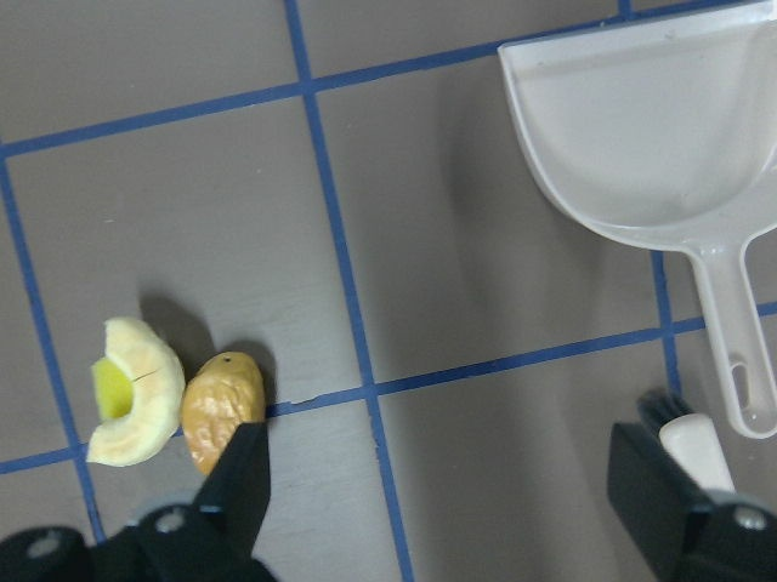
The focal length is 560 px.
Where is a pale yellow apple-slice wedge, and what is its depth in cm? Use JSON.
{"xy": [128, 439], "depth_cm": 38.0}
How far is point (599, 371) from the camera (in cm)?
44.2
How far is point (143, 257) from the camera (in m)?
0.43
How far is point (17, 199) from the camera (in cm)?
42.3
